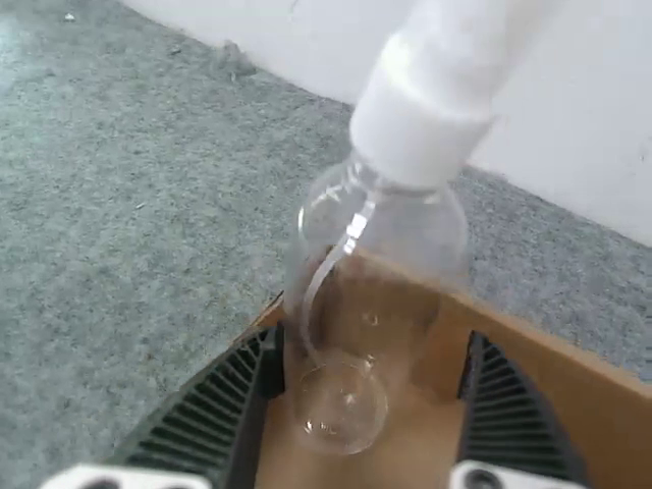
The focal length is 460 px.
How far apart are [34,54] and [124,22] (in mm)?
81

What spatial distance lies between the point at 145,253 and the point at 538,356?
0.174 m

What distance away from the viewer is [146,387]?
17.3cm

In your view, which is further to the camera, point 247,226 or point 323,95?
point 323,95

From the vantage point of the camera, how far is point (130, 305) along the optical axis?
7.80 inches

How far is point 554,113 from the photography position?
0.234m

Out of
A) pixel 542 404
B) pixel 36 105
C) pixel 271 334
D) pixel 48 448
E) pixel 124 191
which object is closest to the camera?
pixel 542 404

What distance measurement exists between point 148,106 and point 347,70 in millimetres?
135

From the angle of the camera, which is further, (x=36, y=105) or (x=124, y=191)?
(x=36, y=105)

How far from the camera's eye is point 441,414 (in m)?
0.177

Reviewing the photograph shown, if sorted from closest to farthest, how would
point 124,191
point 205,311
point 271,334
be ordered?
1. point 271,334
2. point 205,311
3. point 124,191

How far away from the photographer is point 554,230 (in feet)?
0.843

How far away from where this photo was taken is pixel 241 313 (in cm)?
20.2

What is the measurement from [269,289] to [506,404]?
136 mm

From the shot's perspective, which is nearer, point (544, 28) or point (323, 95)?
point (544, 28)

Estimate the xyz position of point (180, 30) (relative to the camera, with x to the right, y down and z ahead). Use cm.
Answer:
(-12.6, -17.5, 37.5)

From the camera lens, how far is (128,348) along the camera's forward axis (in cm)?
18.4

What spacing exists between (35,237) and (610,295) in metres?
0.282

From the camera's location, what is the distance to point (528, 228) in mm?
257

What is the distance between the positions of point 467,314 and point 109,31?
38.1 centimetres

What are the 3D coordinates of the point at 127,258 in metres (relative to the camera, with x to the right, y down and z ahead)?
(-0.097, 0.006, 0.216)

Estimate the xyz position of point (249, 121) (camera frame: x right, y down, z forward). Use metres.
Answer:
(-0.058, -0.083, 0.306)

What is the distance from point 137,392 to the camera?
0.172 metres
